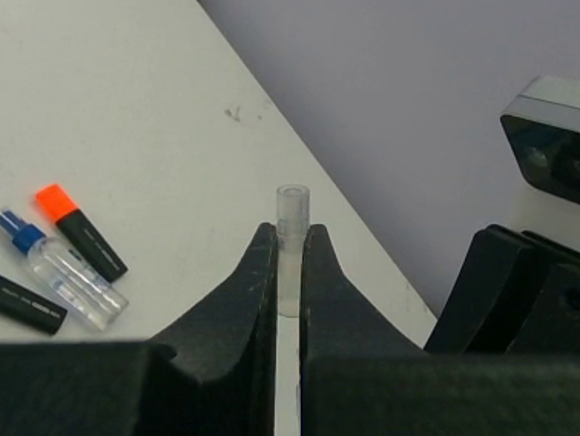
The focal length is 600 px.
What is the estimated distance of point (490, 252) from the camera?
0.218 metres

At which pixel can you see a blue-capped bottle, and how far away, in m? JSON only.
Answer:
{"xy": [60, 269], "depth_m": 0.505}

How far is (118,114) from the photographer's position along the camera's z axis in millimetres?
679

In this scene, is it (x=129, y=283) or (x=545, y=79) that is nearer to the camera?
(x=545, y=79)

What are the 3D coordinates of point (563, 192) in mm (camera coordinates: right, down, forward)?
(100, -9, 213)

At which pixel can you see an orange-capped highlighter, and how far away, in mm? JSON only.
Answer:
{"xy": [79, 232], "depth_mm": 545}

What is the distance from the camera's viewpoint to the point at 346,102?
0.863 m

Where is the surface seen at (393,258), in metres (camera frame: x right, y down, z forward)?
(0.151, 0.058, 0.874)

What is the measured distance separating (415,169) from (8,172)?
19.99 inches

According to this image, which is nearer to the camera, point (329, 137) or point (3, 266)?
point (3, 266)

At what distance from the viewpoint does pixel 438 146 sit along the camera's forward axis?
795 mm

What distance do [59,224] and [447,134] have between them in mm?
493

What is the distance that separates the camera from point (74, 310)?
0.517 metres

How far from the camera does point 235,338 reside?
0.087m

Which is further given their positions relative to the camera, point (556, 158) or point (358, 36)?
point (358, 36)

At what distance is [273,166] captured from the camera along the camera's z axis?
31.31 inches

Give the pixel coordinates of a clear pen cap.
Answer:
(292, 234)

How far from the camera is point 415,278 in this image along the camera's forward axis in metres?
0.863

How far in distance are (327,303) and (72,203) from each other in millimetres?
506

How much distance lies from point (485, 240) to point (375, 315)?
0.140 m
